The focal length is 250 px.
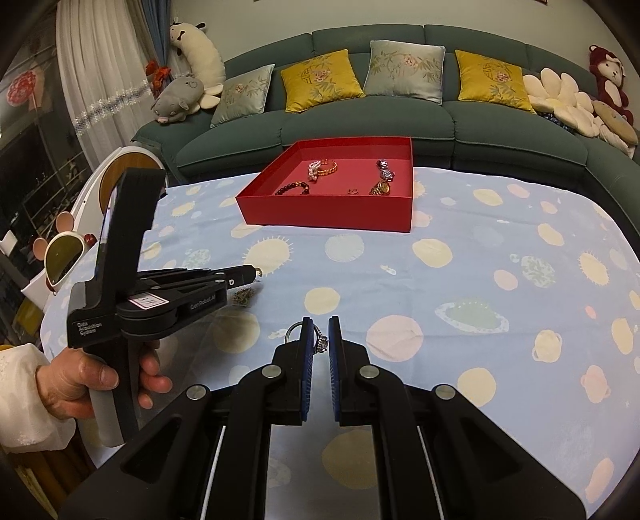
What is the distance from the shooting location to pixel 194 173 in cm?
118.3

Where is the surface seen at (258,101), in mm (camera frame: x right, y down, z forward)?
(-355, -912, 1177)

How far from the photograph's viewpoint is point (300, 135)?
3.000ft

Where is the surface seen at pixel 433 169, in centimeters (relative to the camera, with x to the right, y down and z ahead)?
(20.2, -16.2, 38.8)

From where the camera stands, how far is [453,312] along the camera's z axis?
197mm

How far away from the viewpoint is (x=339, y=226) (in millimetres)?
312

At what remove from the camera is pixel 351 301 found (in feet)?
0.759

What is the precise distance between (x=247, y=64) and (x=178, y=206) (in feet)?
4.920

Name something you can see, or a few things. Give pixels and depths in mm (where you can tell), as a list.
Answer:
- red box (332,208): 295 mm
- ring (319,342)

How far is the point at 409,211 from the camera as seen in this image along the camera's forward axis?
0.264m

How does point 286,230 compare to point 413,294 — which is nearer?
point 413,294

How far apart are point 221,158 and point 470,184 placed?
3.578 ft

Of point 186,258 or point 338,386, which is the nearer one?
point 338,386

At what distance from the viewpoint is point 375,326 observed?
20.6cm

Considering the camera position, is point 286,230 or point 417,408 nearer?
point 417,408

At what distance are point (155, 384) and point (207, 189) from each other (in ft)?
1.588

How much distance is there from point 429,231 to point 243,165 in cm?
101.8

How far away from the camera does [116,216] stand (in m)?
0.101
